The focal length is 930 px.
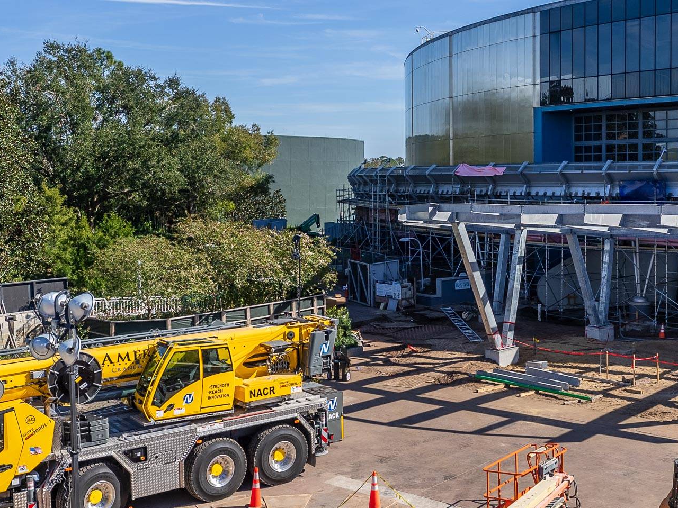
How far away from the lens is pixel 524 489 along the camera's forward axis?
1382 centimetres

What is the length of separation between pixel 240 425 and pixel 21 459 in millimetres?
3136

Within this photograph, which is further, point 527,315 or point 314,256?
point 527,315

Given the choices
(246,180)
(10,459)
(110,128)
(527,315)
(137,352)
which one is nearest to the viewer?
(10,459)

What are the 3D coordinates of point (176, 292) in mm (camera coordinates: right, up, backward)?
(-4371, -1040, -25592)

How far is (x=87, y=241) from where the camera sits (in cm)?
3764

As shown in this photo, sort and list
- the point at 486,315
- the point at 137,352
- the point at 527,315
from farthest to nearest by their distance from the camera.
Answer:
the point at 527,315, the point at 486,315, the point at 137,352

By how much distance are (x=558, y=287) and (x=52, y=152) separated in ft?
74.7

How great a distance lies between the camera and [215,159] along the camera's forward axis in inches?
1786

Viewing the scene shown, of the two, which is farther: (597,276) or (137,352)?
(597,276)

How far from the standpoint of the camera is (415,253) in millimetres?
39491

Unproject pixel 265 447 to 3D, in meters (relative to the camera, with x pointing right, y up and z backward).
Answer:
(-1.12, -2.98, -14.40)

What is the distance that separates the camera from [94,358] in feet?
41.2

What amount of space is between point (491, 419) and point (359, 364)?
693 centimetres

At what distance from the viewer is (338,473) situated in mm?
15131

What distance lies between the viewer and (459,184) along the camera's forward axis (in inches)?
1557

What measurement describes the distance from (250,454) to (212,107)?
4944 cm

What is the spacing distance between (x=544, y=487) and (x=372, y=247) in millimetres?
30560

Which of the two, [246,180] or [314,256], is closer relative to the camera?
[314,256]

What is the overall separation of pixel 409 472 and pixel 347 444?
2.15 metres

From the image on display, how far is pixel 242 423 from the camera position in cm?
1424

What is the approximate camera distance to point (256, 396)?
14631 millimetres

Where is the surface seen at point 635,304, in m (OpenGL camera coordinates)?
(9.15, -1.56, -27.85)
